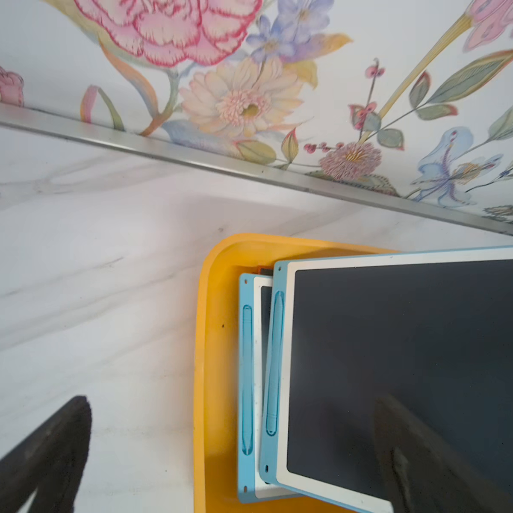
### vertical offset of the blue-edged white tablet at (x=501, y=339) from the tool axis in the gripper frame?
The TCP, moving up or down in gripper coordinates to center on the blue-edged white tablet at (x=501, y=339), needs to go 55 millimetres down.

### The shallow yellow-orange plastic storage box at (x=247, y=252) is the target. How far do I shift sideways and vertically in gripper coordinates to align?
The sideways and vertical offset from the gripper's axis to the shallow yellow-orange plastic storage box at (x=247, y=252) is 14 millimetres to the right and 44 millimetres down.

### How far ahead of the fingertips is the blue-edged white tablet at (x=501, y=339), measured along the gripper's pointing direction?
Moving straight along its axis, the tool tip reaches the level of the blue-edged white tablet at (x=501, y=339) after 91 millimetres.

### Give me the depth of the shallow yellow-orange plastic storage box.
Seen from the camera, the shallow yellow-orange plastic storage box lies at a depth of 289 millimetres.

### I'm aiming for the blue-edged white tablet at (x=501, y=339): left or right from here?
To line up with the blue-edged white tablet at (x=501, y=339), the gripper must shift right.

